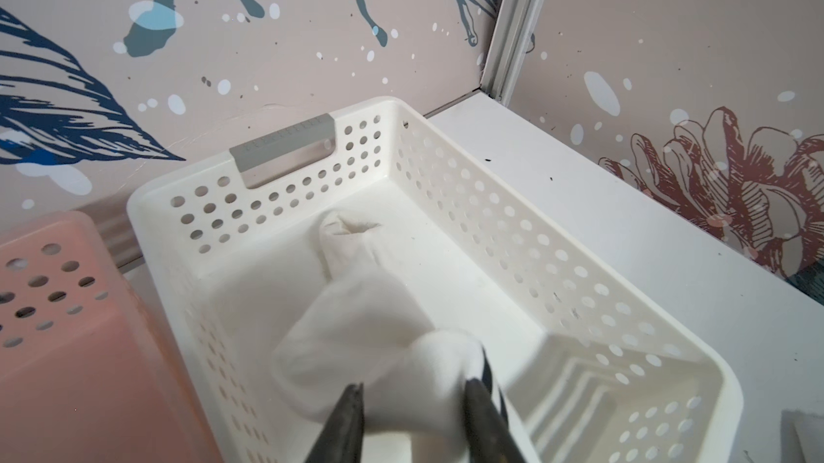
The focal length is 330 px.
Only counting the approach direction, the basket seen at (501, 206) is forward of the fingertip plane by 0.16 metres.
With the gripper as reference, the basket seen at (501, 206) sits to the right.
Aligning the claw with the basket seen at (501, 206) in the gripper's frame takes 0.07 metres to the right and 0.02 metres down.
